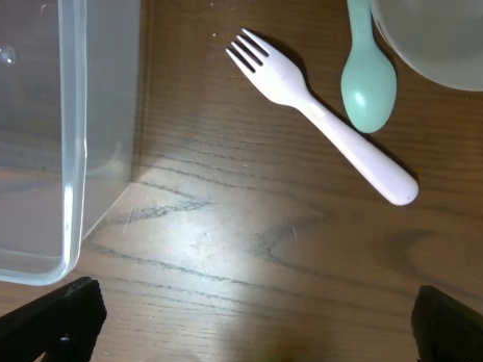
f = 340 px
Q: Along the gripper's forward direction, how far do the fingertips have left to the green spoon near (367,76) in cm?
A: ~14.1 cm
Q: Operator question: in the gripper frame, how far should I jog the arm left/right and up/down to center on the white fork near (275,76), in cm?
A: Right: 1.3 cm / up: 4.7 cm
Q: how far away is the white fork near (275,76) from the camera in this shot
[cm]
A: ~20.5 cm
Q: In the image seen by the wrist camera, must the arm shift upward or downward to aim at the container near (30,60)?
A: Up
